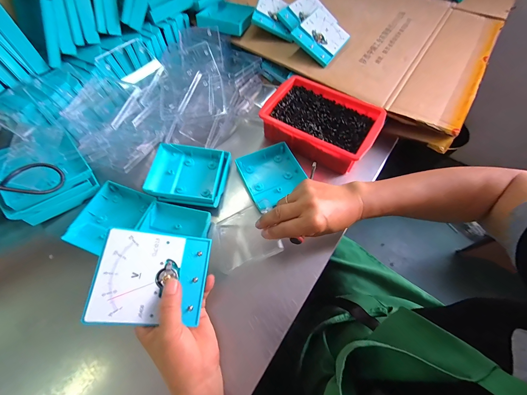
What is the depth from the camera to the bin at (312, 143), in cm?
45.2
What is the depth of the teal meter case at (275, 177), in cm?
42.3
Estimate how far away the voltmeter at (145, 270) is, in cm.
27.2
